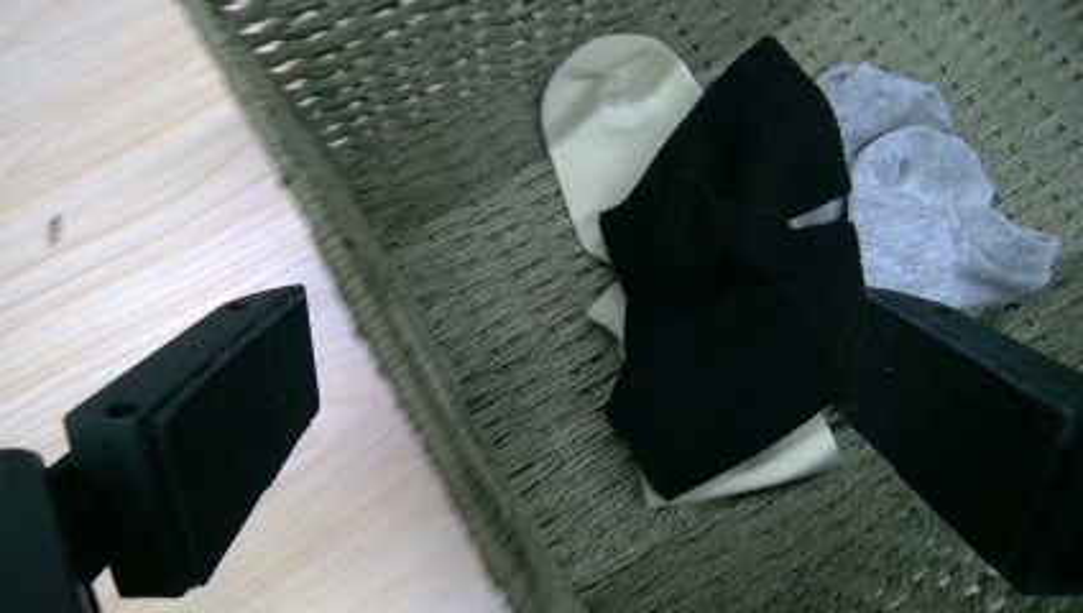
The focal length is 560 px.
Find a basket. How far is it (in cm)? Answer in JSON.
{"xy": [389, 88], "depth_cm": 22.3}
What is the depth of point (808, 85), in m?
0.20
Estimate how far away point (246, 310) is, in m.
0.08
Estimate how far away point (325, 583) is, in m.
0.22
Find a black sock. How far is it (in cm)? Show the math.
Position in the image: (749, 376)
Edges: (724, 74), (740, 459)
Size in the image = √((740 − 724)² + (459 − 74)²) = 385 px
Actual size ≈ 14.6 cm
Distance from the camera = focal length × actual size ÷ size in the image = 560 × 14.6 ÷ 385 = 21.2 cm
